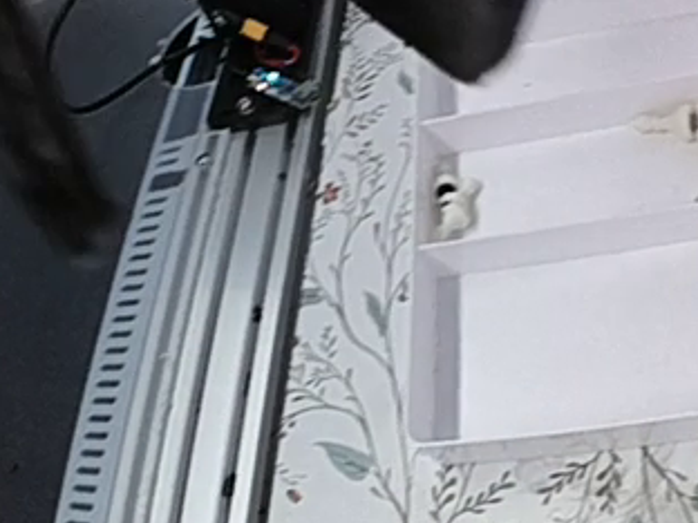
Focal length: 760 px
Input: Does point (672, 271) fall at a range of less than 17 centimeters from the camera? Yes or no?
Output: no
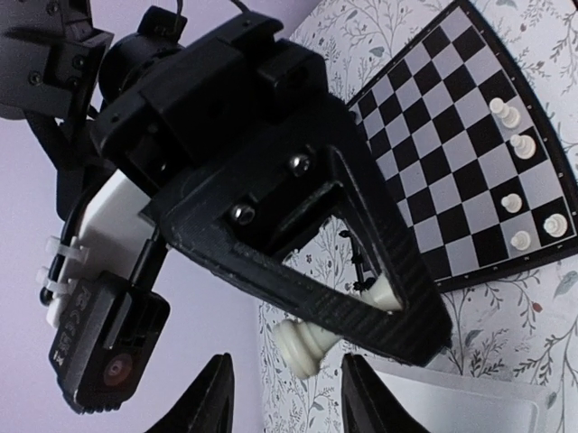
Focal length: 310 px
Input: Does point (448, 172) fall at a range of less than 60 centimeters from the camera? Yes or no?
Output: yes
